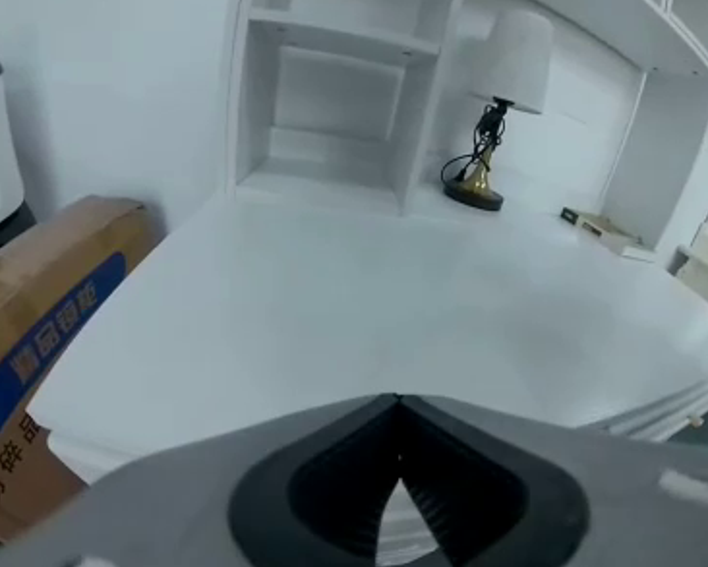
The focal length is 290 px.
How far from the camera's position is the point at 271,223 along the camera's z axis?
0.356 meters

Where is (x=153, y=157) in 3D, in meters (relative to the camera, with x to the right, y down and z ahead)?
(-0.467, -0.274, 0.577)

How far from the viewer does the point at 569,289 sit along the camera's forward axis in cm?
33.7

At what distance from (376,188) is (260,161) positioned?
0.227 meters

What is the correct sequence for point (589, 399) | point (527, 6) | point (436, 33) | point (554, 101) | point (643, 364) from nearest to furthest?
point (589, 399) → point (643, 364) → point (436, 33) → point (527, 6) → point (554, 101)

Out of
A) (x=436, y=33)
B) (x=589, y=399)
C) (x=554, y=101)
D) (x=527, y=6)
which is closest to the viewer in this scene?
(x=589, y=399)

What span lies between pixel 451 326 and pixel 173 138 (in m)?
0.678

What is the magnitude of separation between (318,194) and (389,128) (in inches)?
11.01

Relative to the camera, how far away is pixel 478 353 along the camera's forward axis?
0.222 m

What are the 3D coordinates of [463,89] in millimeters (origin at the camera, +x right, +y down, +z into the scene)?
(235, -429, 533)

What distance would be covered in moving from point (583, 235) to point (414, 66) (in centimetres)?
55.5

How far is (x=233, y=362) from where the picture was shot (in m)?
0.184

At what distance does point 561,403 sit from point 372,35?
44.7 centimetres

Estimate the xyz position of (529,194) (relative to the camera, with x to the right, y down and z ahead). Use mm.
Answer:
(461, -232, 663)

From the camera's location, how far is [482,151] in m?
0.510

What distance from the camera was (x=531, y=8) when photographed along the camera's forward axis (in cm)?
41.3

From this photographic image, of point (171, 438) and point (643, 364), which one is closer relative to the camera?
point (171, 438)

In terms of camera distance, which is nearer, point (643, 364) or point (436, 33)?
point (643, 364)

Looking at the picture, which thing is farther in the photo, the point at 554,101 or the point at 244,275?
the point at 554,101

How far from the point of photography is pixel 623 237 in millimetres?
550

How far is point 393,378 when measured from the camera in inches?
7.59

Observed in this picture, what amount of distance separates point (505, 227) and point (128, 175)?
847mm

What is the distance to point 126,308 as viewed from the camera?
7.90 inches
